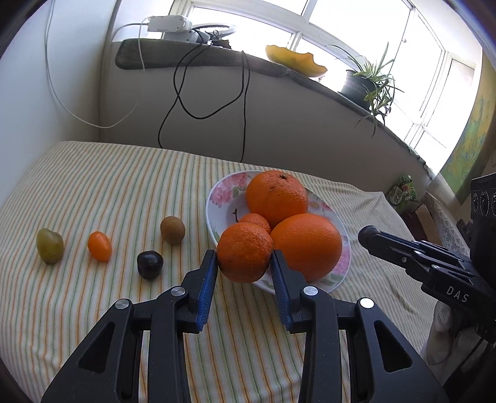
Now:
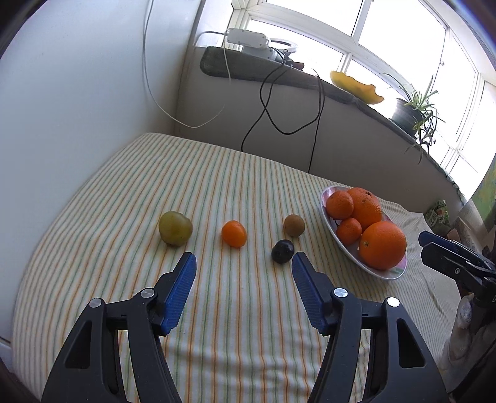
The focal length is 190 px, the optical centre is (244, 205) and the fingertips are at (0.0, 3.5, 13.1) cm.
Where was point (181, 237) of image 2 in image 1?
[49, 254]
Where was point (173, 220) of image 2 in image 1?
[42, 238]
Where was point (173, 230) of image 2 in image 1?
[42, 248]
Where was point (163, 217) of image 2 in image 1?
[38, 235]
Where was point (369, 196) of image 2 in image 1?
[283, 180]
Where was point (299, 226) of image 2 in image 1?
[177, 230]
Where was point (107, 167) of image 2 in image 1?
[20, 184]
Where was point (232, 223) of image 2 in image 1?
[96, 235]
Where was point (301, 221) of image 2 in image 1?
[180, 224]
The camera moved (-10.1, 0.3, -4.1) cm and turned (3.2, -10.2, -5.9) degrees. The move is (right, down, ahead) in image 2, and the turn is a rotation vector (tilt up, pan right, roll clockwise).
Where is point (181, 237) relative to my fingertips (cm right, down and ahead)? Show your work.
Same point in image 1: (49, 254)
Lens distortion: too large to triangulate
Estimated depth: about 16.4 cm
Right of the camera: about -5.7 cm
Down from the camera: about 2.9 cm
Offset = (right, down, depth) - fingertips = (-5.7, 2.9, 16.4) - (0.0, 3.5, 13.1) = (-5.7, -0.6, 3.3) cm
Would the fingertips close on that exact spot? no
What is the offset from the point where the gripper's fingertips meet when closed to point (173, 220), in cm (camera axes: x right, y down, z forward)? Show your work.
Same point in image 1: (42, 238)
Lens distortion: too large to triangulate
Estimated depth: about 16.3 cm
Right of the camera: about -6.4 cm
Down from the camera: about 1.4 cm
Offset = (right, down, depth) - fingertips = (-6.4, 1.4, 16.3) - (0.0, 3.5, 13.1) = (-6.4, -2.1, 3.2) cm
Would the fingertips close on that exact spot? no
